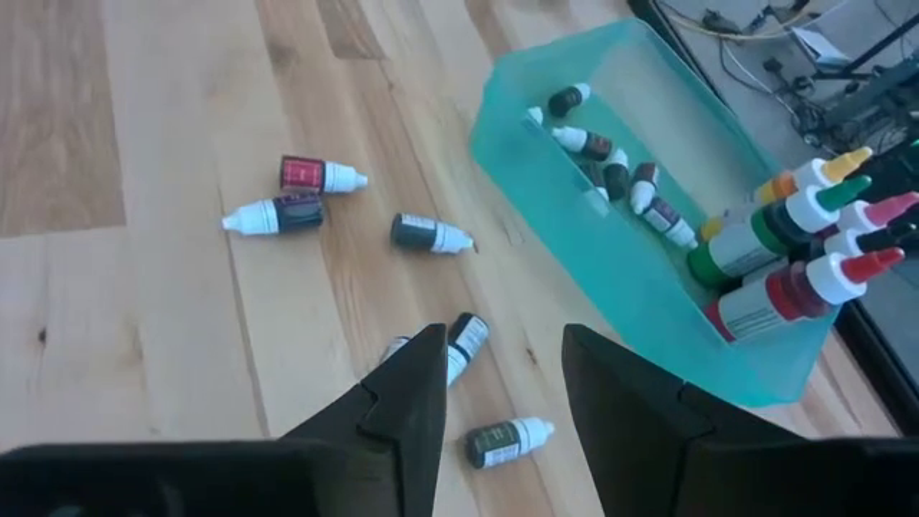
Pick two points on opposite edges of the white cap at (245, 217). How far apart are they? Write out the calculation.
Real size: about 2.6 cm
Endpoints: (222, 219), (275, 216)
Size in pixels = sqrt((275 - 222)^2 + (219 - 216)^2) = 53 px
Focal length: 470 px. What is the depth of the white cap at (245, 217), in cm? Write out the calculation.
Depth = focal length * real size / size in pixels = 470 * 2.6 / 53 = 23.1 cm
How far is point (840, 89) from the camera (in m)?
2.67
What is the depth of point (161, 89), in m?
0.27
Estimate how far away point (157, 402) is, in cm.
19.9
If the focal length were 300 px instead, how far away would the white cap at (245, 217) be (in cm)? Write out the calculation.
Depth = focal length * real size / size in pixels = 300 * 2.6 / 53 = 14.7 cm
